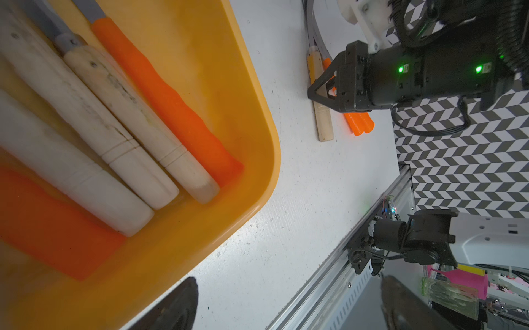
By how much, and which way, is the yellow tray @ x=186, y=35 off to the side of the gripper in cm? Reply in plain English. 7.8 cm left or so.
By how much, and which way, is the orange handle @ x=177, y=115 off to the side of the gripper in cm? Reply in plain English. 7.9 cm left or so.
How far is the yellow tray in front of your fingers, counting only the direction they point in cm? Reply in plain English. 13.3 cm ahead.
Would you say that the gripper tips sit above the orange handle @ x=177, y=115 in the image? No.
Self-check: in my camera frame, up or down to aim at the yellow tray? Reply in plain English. Shift up, then it points at the yellow tray.
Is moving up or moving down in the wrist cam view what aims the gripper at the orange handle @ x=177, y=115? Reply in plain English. Looks like up.
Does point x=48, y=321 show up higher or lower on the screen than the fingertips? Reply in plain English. Point x=48, y=321 is lower in the photo.
